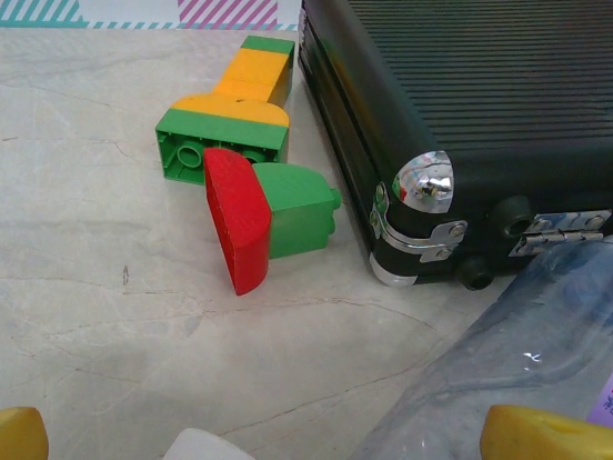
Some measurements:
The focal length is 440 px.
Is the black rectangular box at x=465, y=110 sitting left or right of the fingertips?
Right

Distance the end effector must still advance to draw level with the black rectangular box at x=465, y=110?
10.5 centimetres

